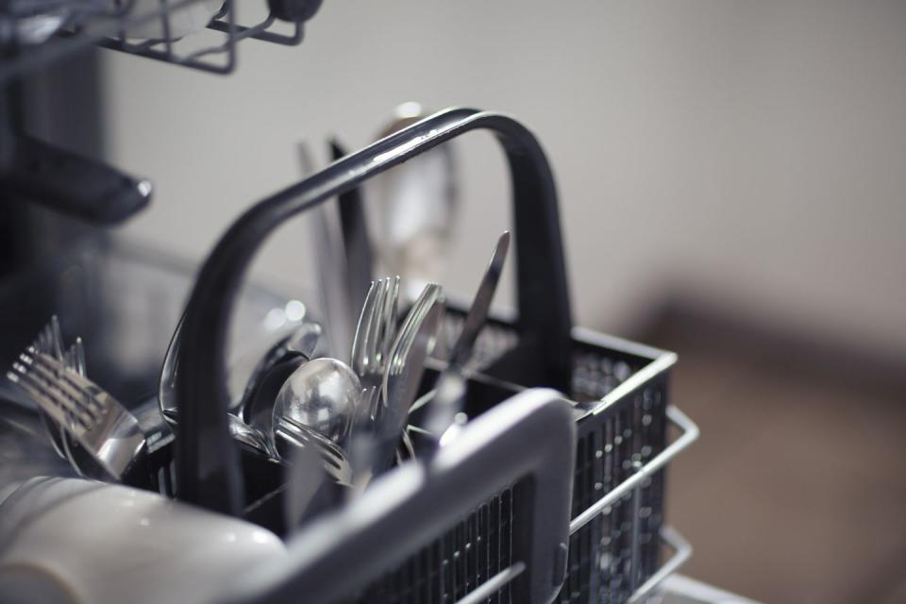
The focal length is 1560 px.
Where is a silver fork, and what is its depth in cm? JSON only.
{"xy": [375, 346], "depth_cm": 76.0}
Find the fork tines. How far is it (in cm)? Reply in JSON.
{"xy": [55, 389], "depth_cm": 72.1}
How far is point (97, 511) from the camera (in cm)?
64.5
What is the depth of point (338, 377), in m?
0.742
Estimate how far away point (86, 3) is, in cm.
67.1
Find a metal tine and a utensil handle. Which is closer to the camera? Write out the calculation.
Metal tine: pixel (376, 328), depth ≈ 75.5 cm
Utensil handle: pixel (335, 179), depth ≈ 66.9 cm
Compare the depths: 66.9 < 75.5
Answer: utensil handle
